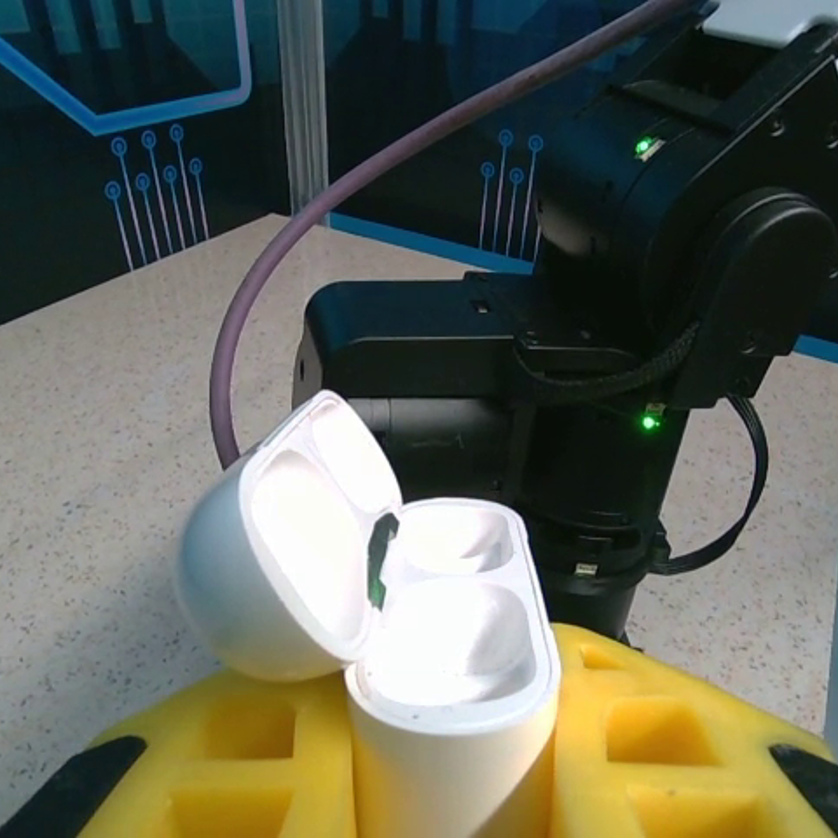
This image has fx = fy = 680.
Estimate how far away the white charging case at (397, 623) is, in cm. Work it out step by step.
True size ≈ 4.2 cm
Endpoints: (255, 450), (542, 799)
Size in the image = √((542 - 255)² + (799 - 450)²) = 452 px
Depth = focal length × true size / size in the image = 680 × 4.2 / 452 = 6.3 cm
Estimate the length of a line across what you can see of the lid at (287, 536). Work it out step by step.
True size ≈ 2.1 cm
Endpoints: (229, 470), (369, 628)
Size in the image = √((369 - 229)² + (628 - 470)²) = 211 px
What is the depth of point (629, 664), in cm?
7.5
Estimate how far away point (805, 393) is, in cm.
59.1
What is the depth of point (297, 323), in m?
0.646
